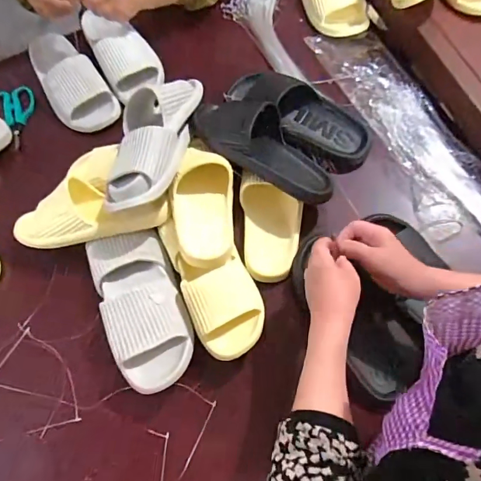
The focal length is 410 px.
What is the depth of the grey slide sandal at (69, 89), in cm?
77.2
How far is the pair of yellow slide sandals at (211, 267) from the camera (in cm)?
62.1
